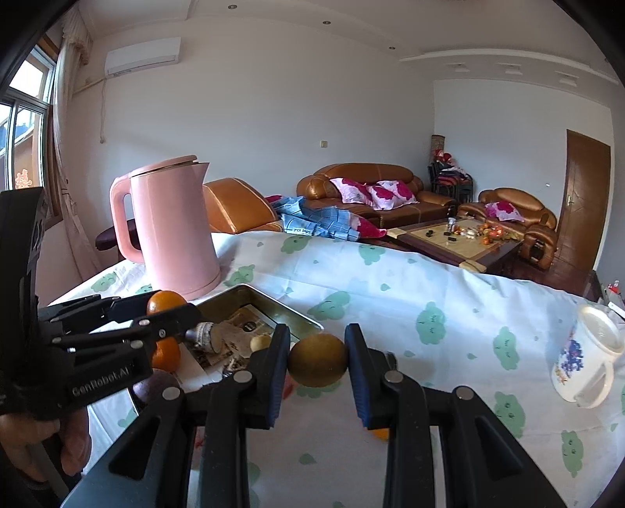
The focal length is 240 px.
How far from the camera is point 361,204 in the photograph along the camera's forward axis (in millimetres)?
2329

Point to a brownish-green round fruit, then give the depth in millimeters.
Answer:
(317, 360), 100 millimeters

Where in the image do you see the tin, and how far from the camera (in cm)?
[274, 303], 29.0 cm

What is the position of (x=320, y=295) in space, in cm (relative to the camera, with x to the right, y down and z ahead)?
(0.8, 4.0, 36.6)

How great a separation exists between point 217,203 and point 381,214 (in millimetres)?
1612

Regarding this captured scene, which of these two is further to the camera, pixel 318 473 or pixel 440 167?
pixel 440 167

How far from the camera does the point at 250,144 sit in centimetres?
224.8

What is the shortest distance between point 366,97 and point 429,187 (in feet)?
6.48

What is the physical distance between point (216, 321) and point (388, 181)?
9.962 feet

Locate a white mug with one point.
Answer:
(590, 359)

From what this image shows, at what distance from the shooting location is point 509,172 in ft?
8.81

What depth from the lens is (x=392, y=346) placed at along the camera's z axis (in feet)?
0.90

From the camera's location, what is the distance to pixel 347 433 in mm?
176

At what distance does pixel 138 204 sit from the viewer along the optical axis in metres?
0.29

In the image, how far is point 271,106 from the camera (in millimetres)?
2175

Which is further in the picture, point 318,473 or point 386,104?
point 386,104

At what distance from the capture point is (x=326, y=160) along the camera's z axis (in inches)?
109.70

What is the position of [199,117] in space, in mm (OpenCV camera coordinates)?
(-1157, -1513, 1839)

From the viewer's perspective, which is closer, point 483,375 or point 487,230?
point 483,375

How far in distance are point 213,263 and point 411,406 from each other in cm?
40.3
